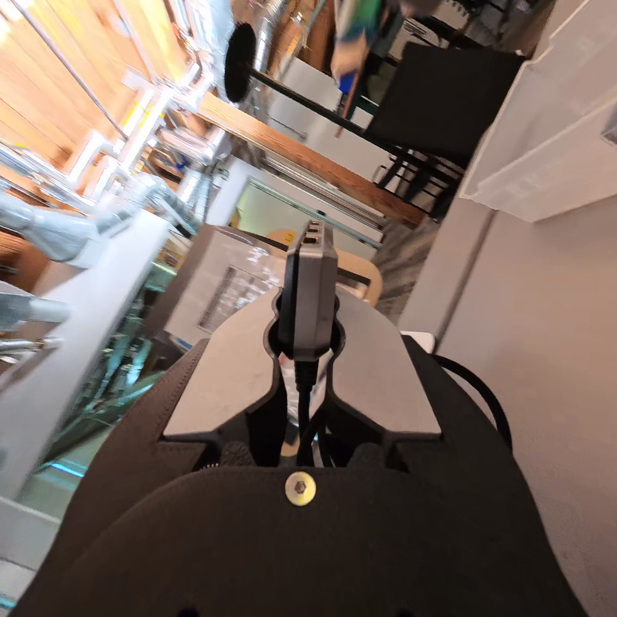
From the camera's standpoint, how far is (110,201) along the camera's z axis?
2.500 meters

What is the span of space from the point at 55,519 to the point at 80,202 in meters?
2.735

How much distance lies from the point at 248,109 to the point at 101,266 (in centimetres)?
259.9

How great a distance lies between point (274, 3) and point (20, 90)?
9.975 feet

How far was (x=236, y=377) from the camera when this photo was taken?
0.078 metres

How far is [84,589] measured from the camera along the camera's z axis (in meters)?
0.039

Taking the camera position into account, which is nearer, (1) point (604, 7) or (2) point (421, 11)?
(2) point (421, 11)

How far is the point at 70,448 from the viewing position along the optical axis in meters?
3.634

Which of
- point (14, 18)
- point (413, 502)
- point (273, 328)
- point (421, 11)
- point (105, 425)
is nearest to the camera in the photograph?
point (413, 502)

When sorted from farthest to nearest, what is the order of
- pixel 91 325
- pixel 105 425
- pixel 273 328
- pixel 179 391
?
pixel 105 425 > pixel 91 325 > pixel 273 328 > pixel 179 391

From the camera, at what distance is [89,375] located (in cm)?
257.6

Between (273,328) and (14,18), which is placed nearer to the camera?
(273,328)

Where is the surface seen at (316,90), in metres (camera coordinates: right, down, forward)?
(0.144, -4.142, 4.925)

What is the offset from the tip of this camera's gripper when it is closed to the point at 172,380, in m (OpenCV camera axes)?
(-0.040, 0.031, -0.067)

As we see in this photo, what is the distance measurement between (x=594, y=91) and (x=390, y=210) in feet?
9.137

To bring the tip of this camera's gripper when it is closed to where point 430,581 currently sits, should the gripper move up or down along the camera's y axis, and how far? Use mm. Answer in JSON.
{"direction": "down", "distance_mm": 51}

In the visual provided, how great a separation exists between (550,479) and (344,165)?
18.001 feet

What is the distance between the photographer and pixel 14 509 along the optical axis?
2.226 meters

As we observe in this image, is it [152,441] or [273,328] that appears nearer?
[152,441]

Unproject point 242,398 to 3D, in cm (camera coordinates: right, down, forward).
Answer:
(-1.8, 2.5, 7.1)

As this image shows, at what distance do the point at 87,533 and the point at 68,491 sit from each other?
3.920 metres

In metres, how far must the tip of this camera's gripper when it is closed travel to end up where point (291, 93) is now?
2.087

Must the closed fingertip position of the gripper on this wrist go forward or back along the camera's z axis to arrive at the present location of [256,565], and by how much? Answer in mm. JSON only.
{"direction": "back", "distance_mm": 103}

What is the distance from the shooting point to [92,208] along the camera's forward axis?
7.227 feet

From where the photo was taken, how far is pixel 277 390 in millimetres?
74

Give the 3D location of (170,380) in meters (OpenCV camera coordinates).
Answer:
(-0.041, 0.021, 0.077)

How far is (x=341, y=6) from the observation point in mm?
113
